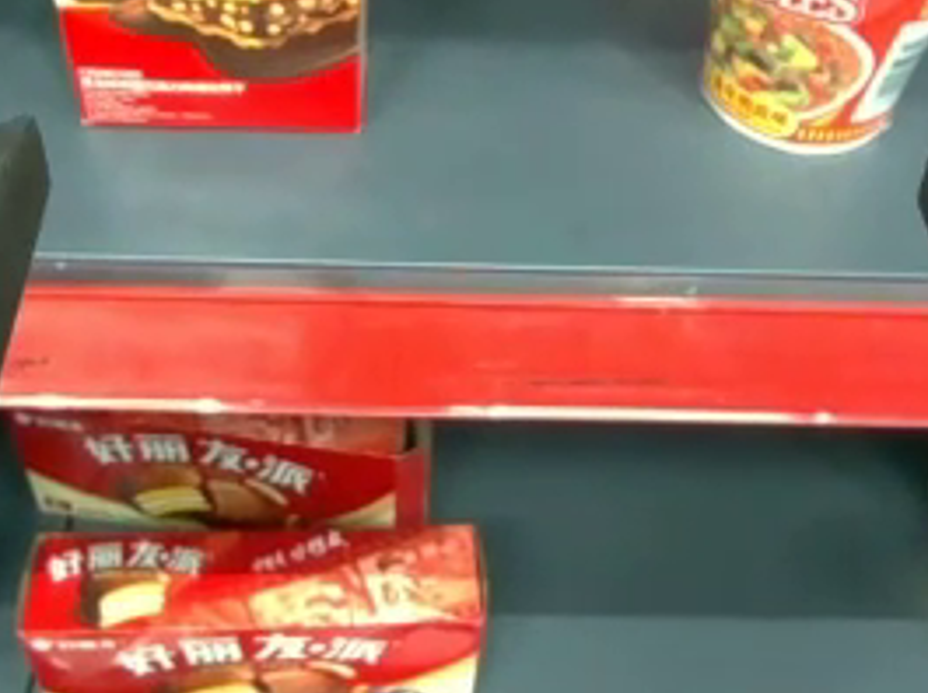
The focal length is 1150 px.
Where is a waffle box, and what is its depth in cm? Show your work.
Pixel: (124, 463)
Edge pixels: (25, 467), (424, 476)
Apparent span = √((424 - 25)² + (476 - 467)²) = 399 px
Actual span ≈ 24.4 cm
Distance from the camera = focal length × actual span / apparent span = 1150 × 24.4 / 399 = 70.3 cm
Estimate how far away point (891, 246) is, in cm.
36.3
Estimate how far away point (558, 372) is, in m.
0.36
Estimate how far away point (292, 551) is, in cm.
62.1
